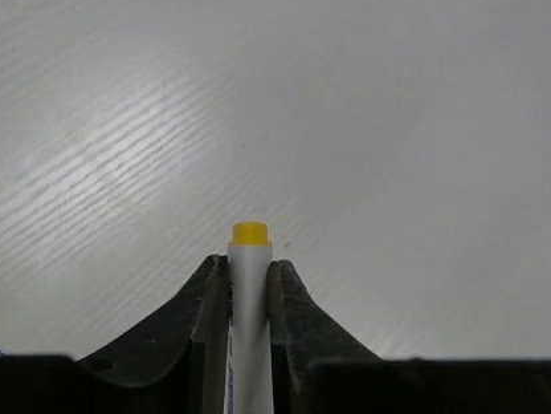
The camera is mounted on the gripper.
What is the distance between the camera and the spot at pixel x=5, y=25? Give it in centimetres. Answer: It's 20.5 centimetres away.
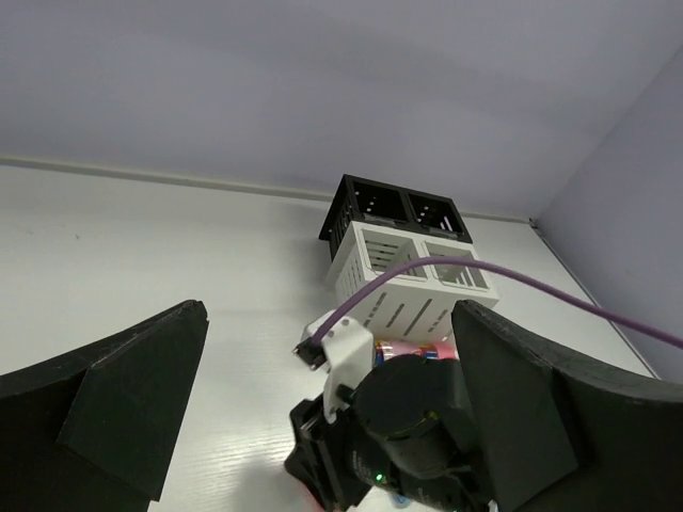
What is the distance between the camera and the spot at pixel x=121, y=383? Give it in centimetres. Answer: It's 9.4 centimetres away.
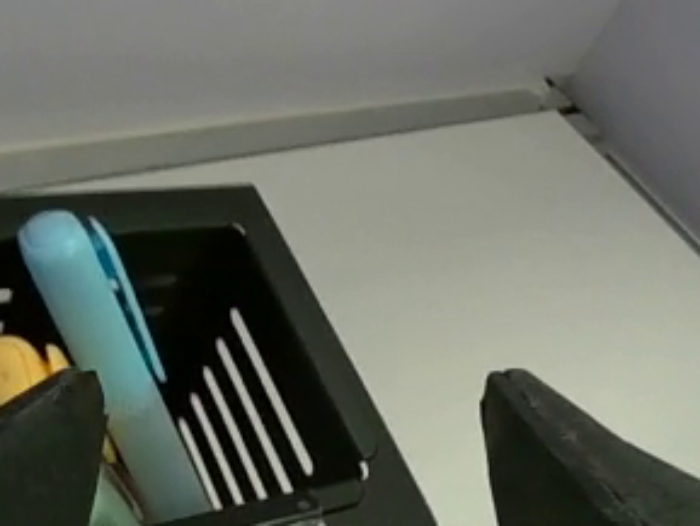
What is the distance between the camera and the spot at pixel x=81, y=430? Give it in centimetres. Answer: It's 13.6 centimetres away.
